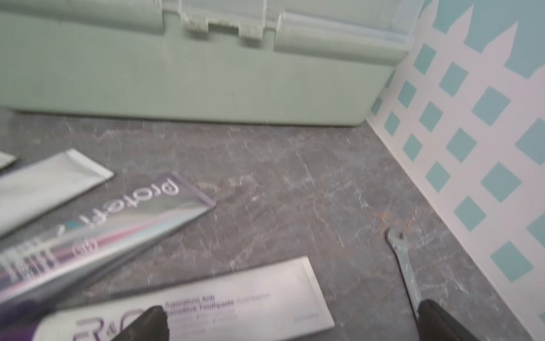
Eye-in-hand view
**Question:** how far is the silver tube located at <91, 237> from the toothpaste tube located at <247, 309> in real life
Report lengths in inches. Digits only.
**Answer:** 4.0

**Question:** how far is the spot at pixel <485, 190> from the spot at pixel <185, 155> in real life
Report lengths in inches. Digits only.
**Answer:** 13.3

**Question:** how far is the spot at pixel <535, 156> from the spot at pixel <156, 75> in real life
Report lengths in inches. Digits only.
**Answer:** 15.1

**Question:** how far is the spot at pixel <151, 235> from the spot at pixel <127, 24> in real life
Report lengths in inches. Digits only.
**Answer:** 6.3

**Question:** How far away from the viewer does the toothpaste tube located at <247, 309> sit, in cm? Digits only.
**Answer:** 14.8

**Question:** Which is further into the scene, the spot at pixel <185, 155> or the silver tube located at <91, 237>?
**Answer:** spot at pixel <185, 155>

